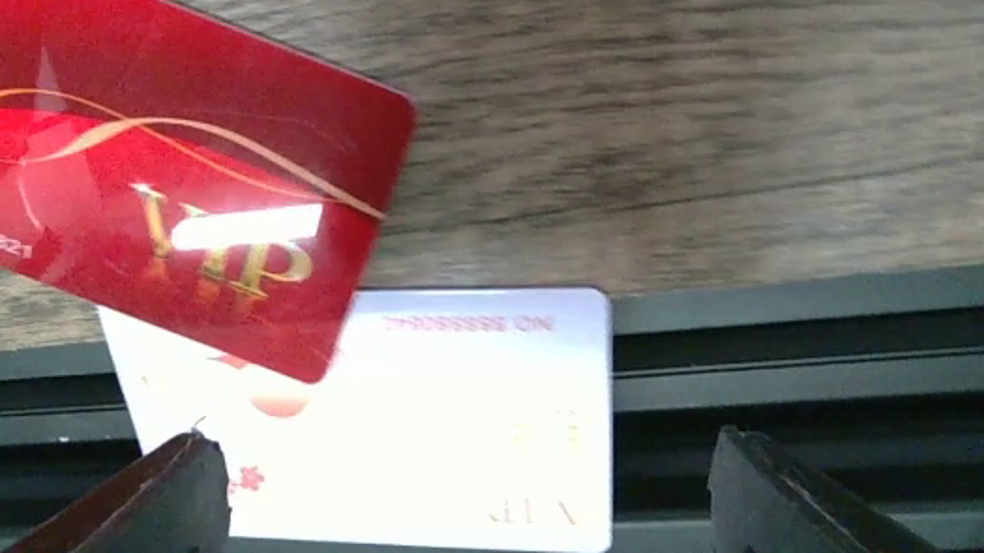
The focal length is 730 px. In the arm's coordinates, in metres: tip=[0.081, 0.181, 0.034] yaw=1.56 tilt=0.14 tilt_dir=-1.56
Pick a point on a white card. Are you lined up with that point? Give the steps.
White card: pixel (454, 428)
Spot straight below the gripper: (491, 360)
Offset right in the image ≈ -0.006 m
Offset up in the image ≈ -0.014 m
Image right, in the arm's axes = (cos(yaw), sin(yaw)) = (cos(1.56), sin(1.56)) = (0.011, 1.000)
Image up, in the arm's axes = (-sin(yaw), cos(yaw)) = (-1.000, 0.011)
Move = offset right × image right + offset up × image up = -0.006 × (0.011, 1.000) + (-0.014) × (-1.000, 0.011) = (0.014, -0.006) m
Goal = tip + move = (0.081, 0.181) + (0.014, -0.006) = (0.095, 0.175) m
Distance to move = √(0.014² + (-0.006)²) = 0.015 m
Lined up (within 0.02 m)? 0.015 < 0.02, so yes
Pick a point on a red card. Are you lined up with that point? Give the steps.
Red card: pixel (75, 130)
Spot straight below the gripper: (491, 360)
Offset right in the image ≈ -0.063 m
Offset up in the image ≈ 0.036 m
Image right, in the arm's axes = (cos(yaw), sin(yaw)) = (cos(1.56), sin(1.56)) = (0.011, 1.000)
Image up, in the arm's axes = (-sin(yaw), cos(yaw)) = (-1.000, 0.011)
Move = offset right × image right + offset up × image up = -0.063 × (0.011, 1.000) + 0.036 × (-1.000, 0.011) = (-0.037, -0.063) m
Goal = tip + move = (0.081, 0.181) + (-0.037, -0.063) = (0.044, 0.118) m
Distance to move = √((-0.037)² + (-0.063)²) = 0.073 m
Lined up (within 0.02 m)? 0.073 ≥ 0.02, so no
